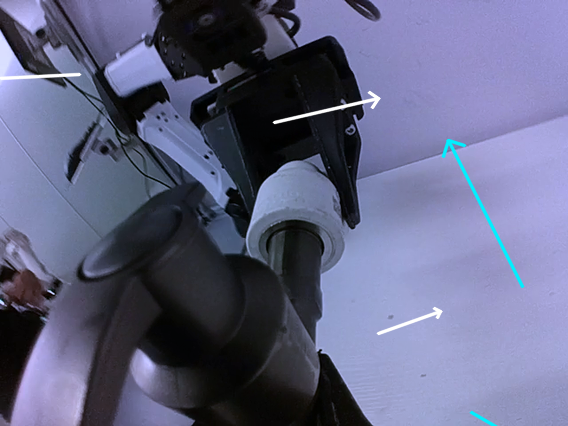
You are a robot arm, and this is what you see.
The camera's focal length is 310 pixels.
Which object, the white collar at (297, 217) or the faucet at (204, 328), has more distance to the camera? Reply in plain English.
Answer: Farther: the white collar
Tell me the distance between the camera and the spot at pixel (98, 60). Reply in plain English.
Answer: I'd say 54.5cm.
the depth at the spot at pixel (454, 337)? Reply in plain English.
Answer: It's about 28.5cm away.
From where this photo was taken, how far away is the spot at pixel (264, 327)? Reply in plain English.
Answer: About 5.2cm from the camera.
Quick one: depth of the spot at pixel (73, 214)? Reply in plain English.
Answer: Estimated at 151.7cm.
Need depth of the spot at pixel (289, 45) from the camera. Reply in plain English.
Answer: 18.9cm.
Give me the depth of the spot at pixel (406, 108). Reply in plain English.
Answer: 50.1cm, roughly.
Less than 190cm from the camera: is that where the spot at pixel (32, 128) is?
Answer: yes
